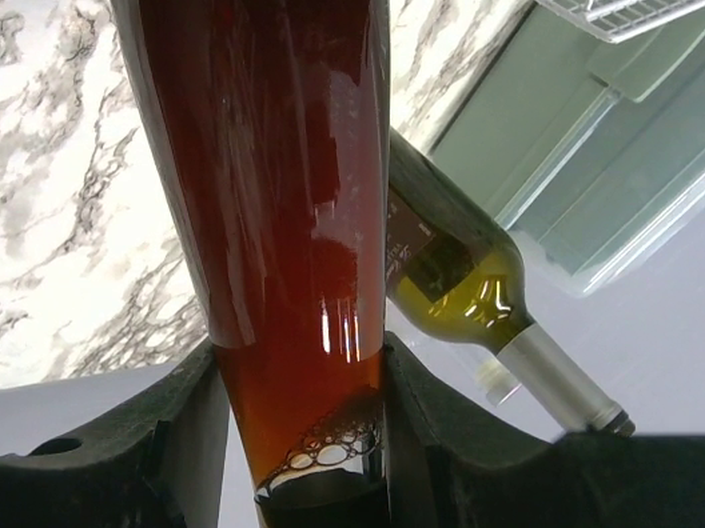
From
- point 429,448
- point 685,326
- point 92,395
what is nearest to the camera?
point 429,448

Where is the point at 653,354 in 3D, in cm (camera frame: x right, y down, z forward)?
(35.6, 10.7, 62.9)

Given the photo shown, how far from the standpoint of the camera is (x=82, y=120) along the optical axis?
0.281m

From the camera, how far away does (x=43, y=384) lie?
1.433 feet

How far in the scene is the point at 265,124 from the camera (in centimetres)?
8.8

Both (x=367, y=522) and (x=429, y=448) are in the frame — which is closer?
(x=429, y=448)

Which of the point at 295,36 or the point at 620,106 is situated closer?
the point at 295,36

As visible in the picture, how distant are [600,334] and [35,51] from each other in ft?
2.128

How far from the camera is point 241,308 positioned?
0.101 m

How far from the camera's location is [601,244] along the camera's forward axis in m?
0.476

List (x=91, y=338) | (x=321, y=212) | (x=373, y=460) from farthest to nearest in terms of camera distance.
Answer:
1. (x=91, y=338)
2. (x=373, y=460)
3. (x=321, y=212)

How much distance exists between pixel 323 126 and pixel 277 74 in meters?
0.011

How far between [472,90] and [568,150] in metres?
0.117

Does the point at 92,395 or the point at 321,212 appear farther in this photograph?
the point at 92,395

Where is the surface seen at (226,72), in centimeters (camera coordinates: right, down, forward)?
(-2.1, -3.1, 8.4)

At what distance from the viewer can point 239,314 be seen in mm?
102

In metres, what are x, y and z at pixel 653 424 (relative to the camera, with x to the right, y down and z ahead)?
(0.357, 0.191, 0.629)

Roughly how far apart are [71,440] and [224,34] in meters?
0.065

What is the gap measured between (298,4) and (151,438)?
0.069 meters

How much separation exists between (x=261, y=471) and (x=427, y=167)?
232 millimetres

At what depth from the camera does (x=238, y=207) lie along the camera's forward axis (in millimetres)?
93

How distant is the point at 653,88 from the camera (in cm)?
41.2

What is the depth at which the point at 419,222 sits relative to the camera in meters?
0.284
